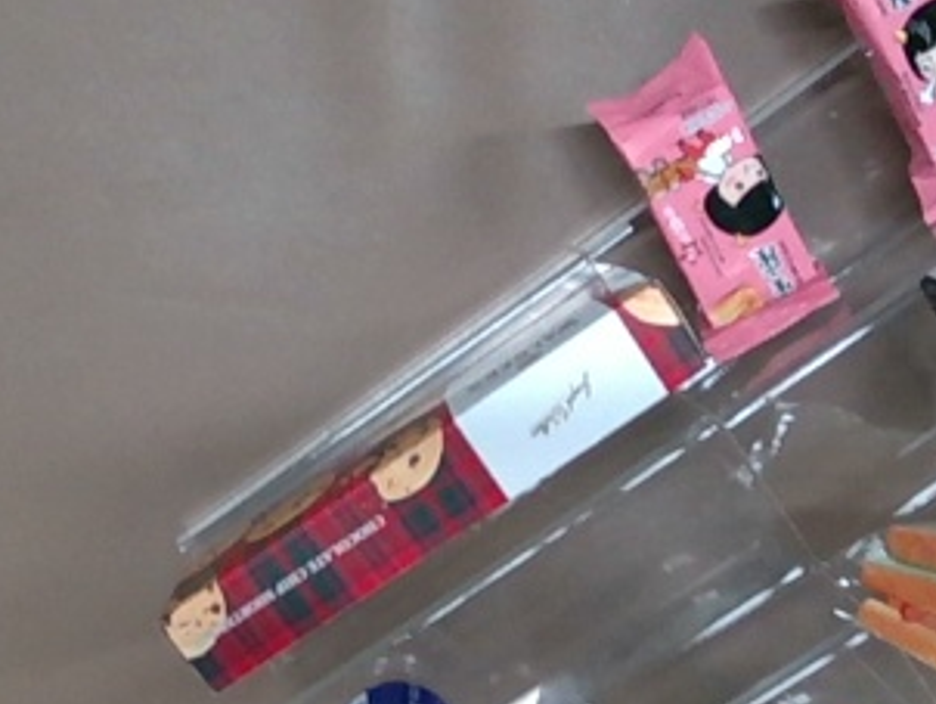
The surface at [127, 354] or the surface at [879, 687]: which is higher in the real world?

It's the surface at [879, 687].

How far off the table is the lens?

It's 572 millimetres up.

